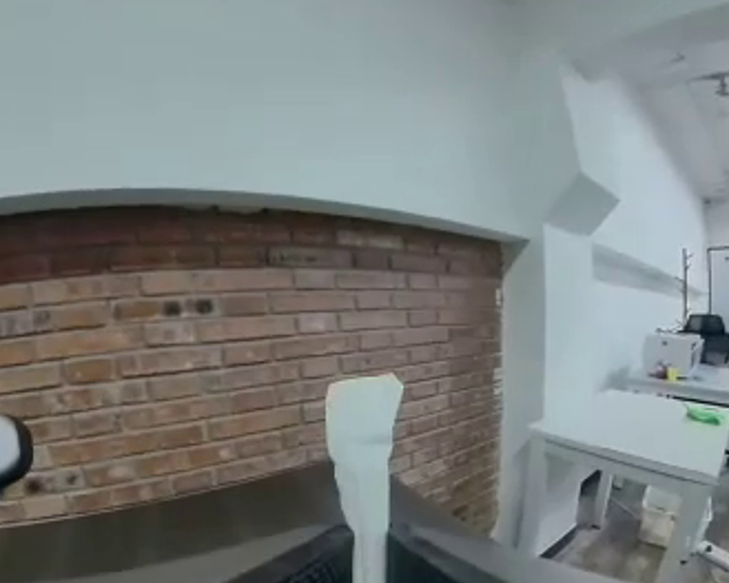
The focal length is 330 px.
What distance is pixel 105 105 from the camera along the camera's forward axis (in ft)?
1.685

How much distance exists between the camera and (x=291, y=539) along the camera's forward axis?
0.475 metres

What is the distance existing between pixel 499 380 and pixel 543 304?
1.080ft

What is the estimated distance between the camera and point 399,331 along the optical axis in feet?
3.128

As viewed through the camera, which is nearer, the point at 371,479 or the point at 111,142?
the point at 371,479

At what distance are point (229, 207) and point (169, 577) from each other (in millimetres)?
727

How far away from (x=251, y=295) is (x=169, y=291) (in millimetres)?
180

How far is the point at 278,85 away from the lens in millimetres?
691

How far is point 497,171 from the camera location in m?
1.047

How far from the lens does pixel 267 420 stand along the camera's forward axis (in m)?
0.736

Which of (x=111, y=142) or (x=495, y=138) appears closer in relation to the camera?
(x=111, y=142)

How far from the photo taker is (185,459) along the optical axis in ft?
2.061

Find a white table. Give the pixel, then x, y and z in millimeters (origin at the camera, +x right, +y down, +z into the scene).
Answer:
(637,444), at (769, 393, 710)

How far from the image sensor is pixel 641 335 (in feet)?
6.888

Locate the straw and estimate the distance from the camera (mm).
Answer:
(362, 479), 96 mm

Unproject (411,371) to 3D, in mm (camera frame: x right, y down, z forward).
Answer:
(138, 234, 963)

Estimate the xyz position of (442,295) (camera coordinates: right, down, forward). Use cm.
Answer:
(24.5, 1.0, 104.9)

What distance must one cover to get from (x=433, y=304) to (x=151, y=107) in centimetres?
86.5

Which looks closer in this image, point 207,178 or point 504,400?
point 207,178
